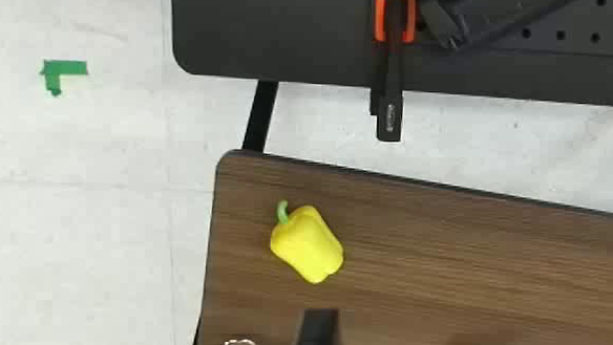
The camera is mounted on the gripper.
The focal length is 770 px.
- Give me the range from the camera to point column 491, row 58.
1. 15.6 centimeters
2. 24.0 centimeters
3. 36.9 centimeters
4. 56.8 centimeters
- 4
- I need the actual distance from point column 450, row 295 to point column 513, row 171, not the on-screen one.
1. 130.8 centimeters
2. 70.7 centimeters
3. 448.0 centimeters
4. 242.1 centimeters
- 2
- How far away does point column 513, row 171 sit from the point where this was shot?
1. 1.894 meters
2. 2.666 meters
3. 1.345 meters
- 3
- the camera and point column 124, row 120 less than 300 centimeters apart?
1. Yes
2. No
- 1
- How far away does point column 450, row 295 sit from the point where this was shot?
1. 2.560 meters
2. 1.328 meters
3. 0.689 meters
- 3
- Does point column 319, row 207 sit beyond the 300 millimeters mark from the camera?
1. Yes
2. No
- 1
